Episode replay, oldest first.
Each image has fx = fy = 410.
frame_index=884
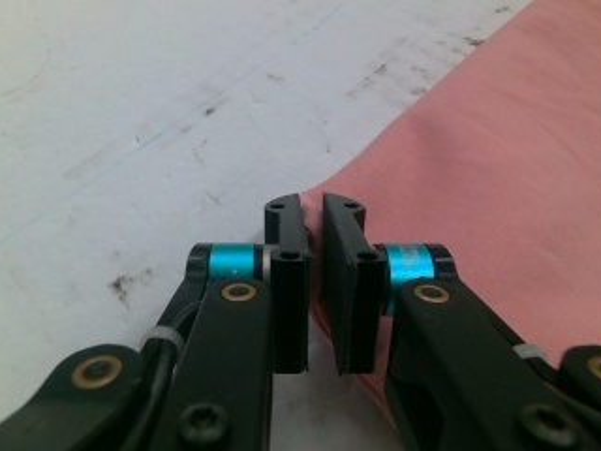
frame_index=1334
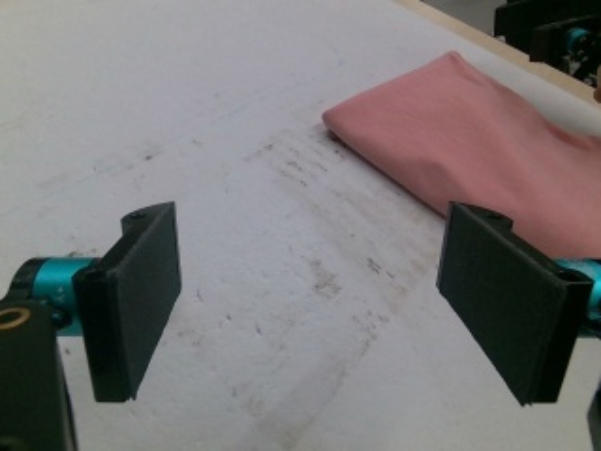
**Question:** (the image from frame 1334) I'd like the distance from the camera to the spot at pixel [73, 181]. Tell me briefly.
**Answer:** Approximately 8.0 inches.

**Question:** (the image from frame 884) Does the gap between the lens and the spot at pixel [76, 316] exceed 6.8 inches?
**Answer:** No

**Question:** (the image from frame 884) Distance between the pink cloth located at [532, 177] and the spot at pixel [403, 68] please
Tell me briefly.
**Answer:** Somewhere around 2.9 inches.

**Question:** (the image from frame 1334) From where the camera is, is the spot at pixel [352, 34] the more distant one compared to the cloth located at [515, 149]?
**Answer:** Yes

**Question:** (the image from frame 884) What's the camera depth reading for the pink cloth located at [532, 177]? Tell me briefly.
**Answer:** Around 5.2 inches.

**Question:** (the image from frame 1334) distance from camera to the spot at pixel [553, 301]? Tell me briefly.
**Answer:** Roughly 2.9 inches.

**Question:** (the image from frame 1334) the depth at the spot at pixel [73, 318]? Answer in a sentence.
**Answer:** Its depth is about 3.0 inches.

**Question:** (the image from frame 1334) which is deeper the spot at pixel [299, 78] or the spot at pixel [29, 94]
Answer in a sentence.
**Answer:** The spot at pixel [299, 78] lies farther out.

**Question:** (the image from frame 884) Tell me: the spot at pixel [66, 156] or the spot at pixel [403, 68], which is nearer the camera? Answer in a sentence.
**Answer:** The closer one is the spot at pixel [66, 156].

